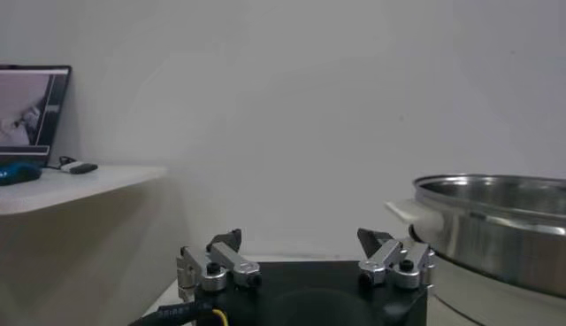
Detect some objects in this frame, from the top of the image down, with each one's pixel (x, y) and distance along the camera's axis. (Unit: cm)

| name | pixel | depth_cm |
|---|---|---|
| laptop screen | [31, 97] | 65.4 |
| blue computer mouse | [14, 173] | 41.1 |
| stainless steel pot | [509, 229] | 26.8 |

